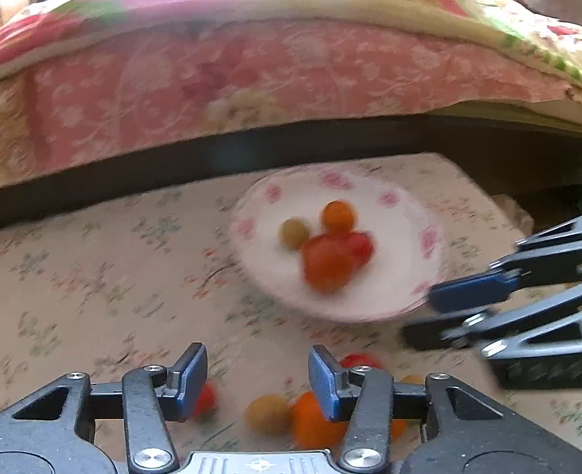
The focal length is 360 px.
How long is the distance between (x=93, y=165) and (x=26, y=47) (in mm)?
149

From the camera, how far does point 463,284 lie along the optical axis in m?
0.185

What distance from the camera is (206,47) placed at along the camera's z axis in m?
0.314

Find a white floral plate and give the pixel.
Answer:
[261,215]

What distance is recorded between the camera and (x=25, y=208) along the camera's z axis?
30.5 centimetres

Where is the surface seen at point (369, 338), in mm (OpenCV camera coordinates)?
(59, 74, 253)

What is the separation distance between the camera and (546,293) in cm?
29.2

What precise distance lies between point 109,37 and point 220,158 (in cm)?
17.7

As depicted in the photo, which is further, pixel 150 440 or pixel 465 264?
pixel 465 264

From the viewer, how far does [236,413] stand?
0.202 metres

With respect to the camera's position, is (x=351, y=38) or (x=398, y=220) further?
(x=351, y=38)

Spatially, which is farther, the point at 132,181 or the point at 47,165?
the point at 132,181

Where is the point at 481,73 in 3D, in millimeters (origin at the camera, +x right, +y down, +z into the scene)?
(281, -242, 429)

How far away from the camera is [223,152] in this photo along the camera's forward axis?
36.8cm

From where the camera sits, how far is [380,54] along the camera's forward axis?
378mm

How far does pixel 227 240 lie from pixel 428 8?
393 millimetres

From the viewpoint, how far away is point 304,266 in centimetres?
25.4

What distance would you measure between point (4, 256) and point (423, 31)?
560mm
